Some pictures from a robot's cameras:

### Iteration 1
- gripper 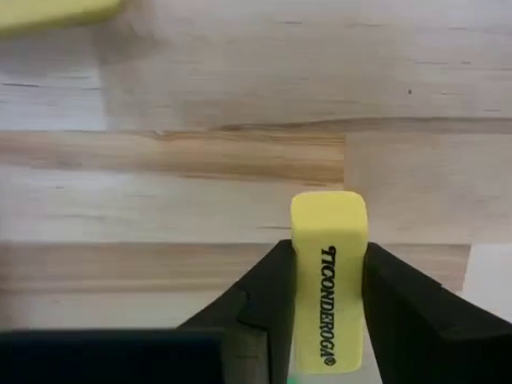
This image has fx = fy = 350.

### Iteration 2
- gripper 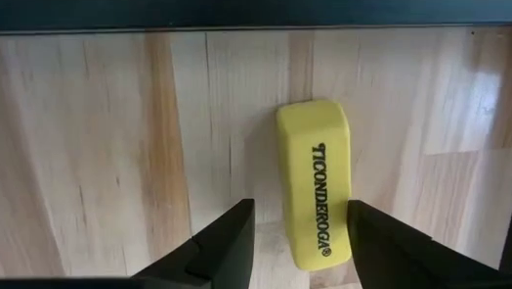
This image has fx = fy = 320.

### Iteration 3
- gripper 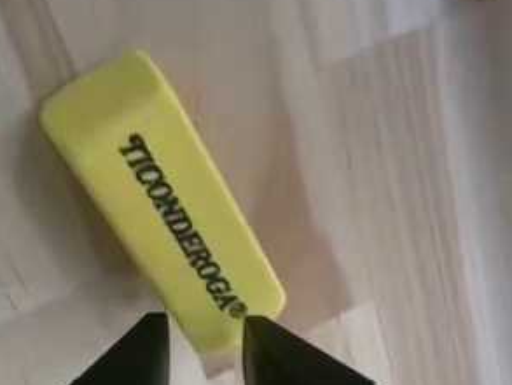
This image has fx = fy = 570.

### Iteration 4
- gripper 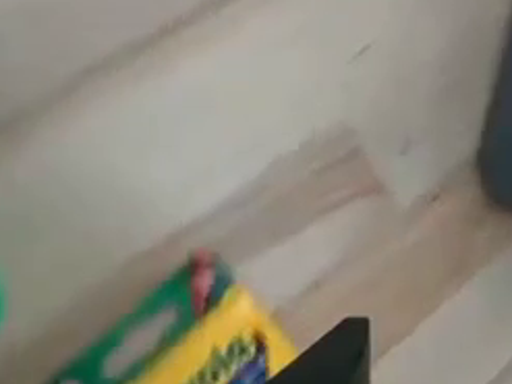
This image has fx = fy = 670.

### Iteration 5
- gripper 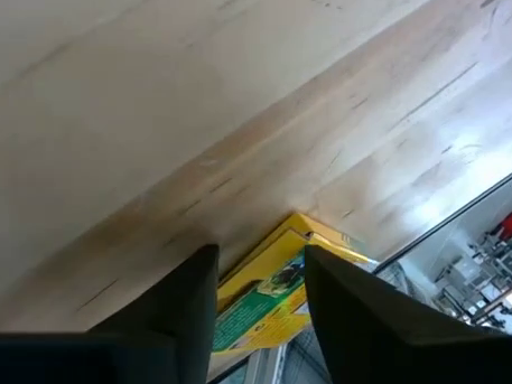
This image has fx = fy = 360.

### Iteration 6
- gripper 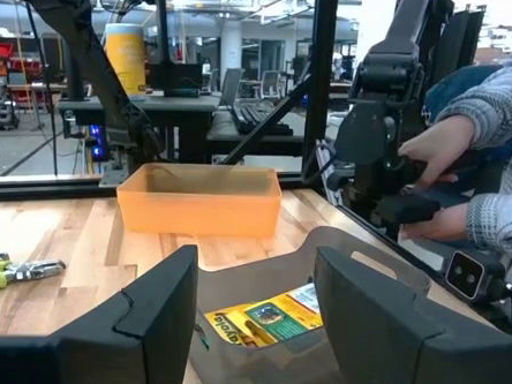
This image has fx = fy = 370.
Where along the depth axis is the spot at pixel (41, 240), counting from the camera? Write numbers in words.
Fifty-two centimetres.
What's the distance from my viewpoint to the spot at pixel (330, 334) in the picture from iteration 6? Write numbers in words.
Nine centimetres.
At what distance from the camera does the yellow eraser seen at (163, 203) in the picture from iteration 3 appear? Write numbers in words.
Ten centimetres.
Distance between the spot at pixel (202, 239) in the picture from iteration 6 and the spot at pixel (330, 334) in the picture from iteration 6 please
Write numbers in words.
Forty-eight centimetres.
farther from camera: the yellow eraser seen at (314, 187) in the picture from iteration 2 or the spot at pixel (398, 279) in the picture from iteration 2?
The yellow eraser seen at (314, 187) in the picture from iteration 2.
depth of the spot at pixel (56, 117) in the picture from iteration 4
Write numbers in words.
Twenty-two centimetres.
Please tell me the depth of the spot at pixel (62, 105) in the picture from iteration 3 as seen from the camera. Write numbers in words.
Nine centimetres.
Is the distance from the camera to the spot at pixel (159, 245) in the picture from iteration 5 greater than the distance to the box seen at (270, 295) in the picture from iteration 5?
No.
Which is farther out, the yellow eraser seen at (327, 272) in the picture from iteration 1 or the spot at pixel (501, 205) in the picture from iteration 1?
The spot at pixel (501, 205) in the picture from iteration 1.
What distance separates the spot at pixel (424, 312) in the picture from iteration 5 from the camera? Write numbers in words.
Seven centimetres.
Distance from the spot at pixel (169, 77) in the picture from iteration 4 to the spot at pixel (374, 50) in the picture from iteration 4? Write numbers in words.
Eight centimetres.
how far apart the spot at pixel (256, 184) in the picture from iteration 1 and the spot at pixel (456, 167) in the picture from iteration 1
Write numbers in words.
Eight centimetres.
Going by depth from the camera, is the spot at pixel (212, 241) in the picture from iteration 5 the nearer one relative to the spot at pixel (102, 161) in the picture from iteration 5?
No.
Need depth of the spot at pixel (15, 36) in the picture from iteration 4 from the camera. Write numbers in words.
Twenty-two centimetres.
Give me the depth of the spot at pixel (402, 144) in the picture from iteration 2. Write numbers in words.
Twelve centimetres.
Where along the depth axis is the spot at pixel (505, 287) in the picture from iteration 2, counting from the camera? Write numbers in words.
Four centimetres.
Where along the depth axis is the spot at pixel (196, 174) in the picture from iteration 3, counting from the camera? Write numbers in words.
Ten centimetres.
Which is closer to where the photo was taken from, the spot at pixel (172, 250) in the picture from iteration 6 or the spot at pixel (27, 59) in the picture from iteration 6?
The spot at pixel (172, 250) in the picture from iteration 6.
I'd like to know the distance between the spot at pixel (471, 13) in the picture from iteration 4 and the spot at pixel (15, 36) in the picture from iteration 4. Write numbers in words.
Eighteen centimetres.
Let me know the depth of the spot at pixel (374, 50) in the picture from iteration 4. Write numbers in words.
Twenty-six centimetres.
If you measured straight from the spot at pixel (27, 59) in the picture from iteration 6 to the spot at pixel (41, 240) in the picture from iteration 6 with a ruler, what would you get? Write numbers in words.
Four hundred twenty-five centimetres.
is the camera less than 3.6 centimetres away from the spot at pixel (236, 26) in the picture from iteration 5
No.
